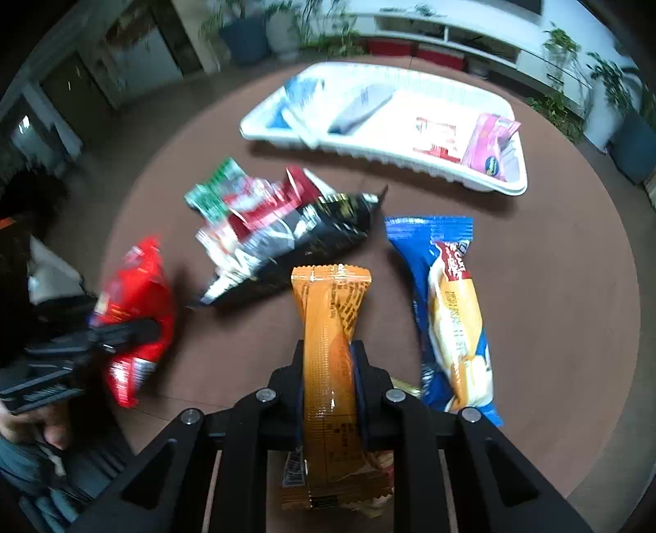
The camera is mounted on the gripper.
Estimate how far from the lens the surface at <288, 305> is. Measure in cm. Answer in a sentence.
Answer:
From where the picture was taken, the surface at <288, 305> is about 16.7 centimeters away.
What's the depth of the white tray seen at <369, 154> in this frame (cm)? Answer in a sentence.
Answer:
From the viewpoint of this photo, the white tray seen at <369, 154> is 19.3 centimeters away.
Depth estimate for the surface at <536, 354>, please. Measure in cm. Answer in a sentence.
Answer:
The estimated depth of the surface at <536, 354> from the camera is 12.3 centimeters.
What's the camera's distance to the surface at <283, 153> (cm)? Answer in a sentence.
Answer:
The depth of the surface at <283, 153> is 23.3 centimeters.
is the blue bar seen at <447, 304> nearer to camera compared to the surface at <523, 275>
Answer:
Yes
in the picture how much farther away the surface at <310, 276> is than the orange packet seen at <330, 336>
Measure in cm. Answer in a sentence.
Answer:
Taking the orange packet seen at <330, 336> as the reference, the surface at <310, 276> is farther away by 2.7 centimeters.
